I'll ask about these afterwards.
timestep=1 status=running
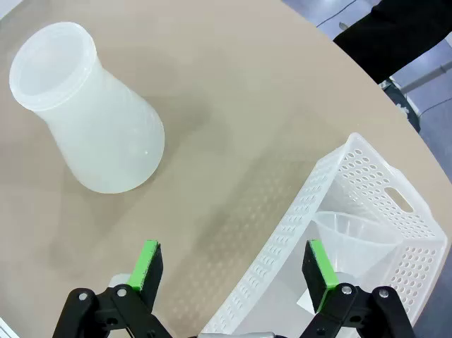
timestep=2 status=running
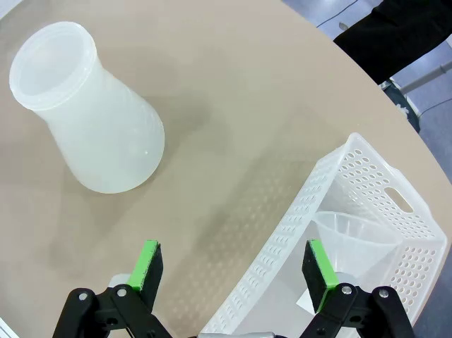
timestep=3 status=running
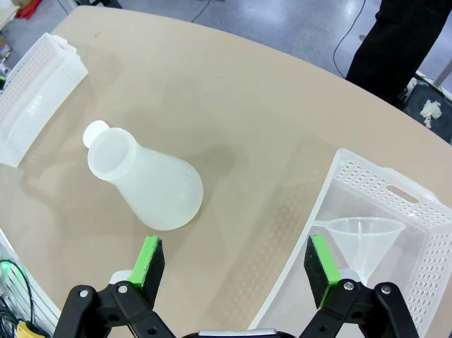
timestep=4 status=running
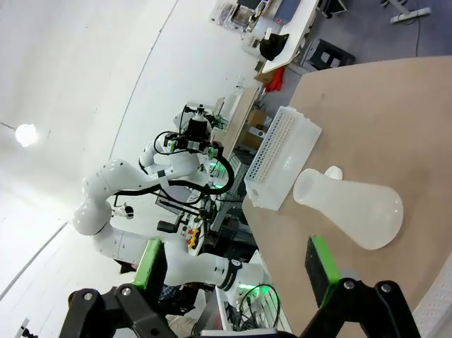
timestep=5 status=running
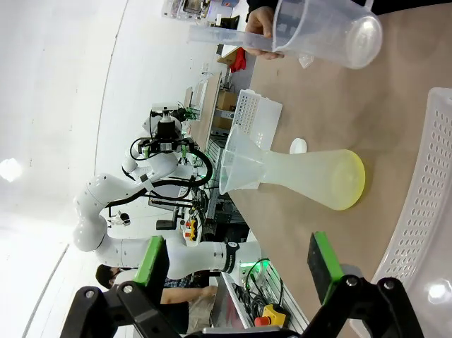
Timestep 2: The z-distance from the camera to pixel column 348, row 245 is 285 mm.
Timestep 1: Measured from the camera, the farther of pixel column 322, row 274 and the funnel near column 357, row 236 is the funnel near column 357, row 236.
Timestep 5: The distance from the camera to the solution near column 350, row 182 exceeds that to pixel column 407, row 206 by 144 mm.
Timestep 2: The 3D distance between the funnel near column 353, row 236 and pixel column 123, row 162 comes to 274 mm.
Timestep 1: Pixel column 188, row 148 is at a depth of 265 mm.
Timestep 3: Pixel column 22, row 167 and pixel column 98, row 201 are 243 mm apart.
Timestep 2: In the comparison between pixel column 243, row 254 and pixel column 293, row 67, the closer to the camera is pixel column 243, row 254.
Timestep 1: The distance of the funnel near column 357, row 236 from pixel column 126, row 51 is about 365 mm.
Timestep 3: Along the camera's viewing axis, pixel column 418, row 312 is 231 mm out.
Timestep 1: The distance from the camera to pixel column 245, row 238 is 263 mm.
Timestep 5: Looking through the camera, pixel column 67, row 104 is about 3662 mm away.
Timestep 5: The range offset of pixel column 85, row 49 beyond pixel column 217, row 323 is 2344 mm.
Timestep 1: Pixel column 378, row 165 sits 234 mm from the camera.
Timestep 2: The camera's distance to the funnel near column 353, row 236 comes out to 289 mm.
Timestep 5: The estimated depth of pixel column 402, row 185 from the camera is 300 mm.
